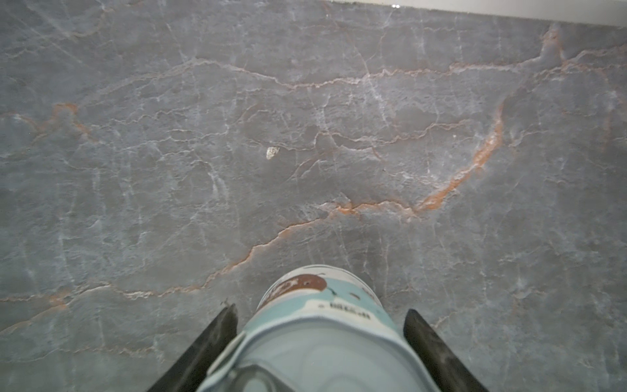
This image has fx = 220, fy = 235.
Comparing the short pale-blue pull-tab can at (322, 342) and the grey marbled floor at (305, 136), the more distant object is the grey marbled floor.
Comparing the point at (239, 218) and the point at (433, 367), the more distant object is the point at (239, 218).
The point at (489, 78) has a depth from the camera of 5 inches.
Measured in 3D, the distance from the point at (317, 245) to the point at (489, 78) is 6 inches.
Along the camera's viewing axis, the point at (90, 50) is 5 inches out.
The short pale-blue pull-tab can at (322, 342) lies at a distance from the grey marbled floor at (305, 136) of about 4 inches.
